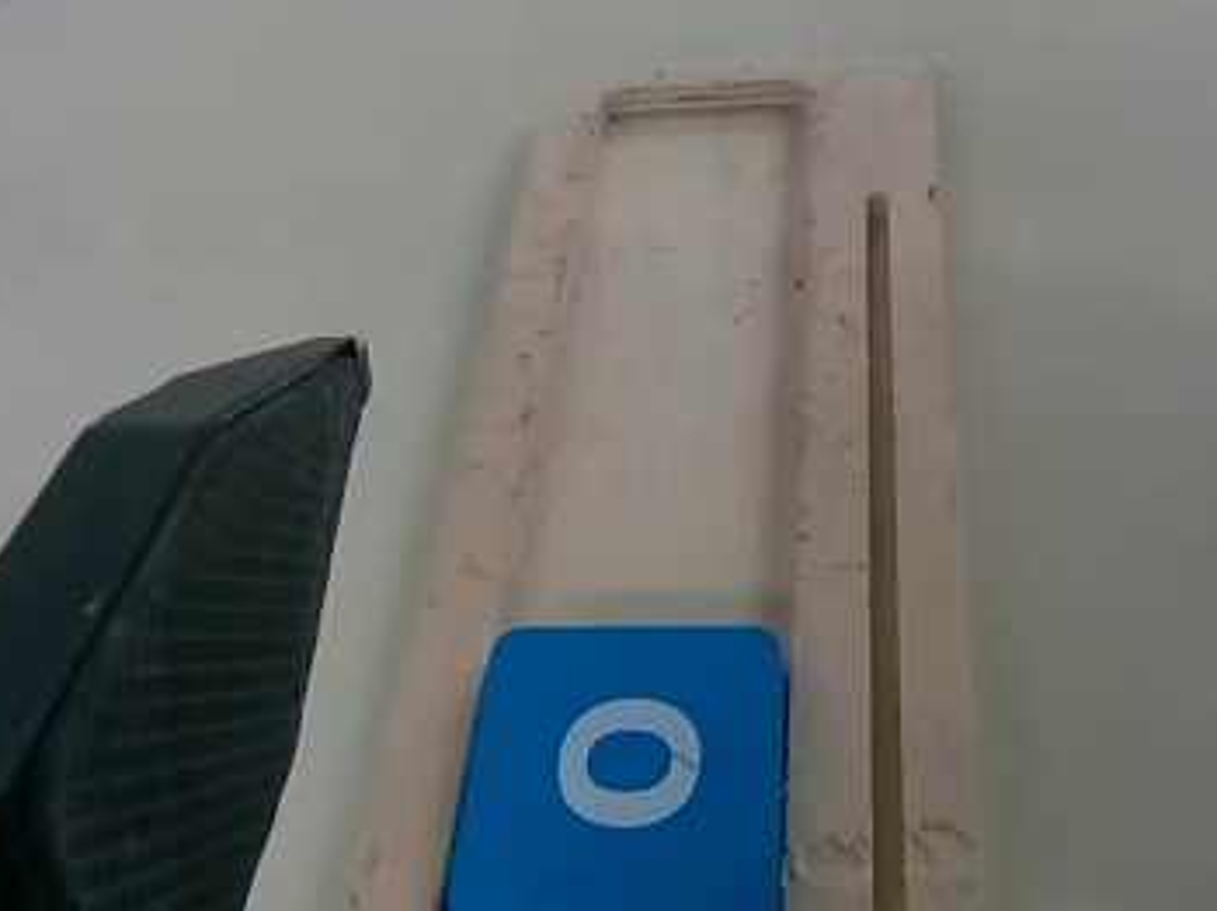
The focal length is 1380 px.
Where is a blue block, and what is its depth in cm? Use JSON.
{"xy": [631, 745], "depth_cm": 13.7}
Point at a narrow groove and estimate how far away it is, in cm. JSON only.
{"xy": [891, 909], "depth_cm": 12.8}
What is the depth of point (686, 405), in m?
0.184
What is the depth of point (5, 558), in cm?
6.7
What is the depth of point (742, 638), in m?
0.144
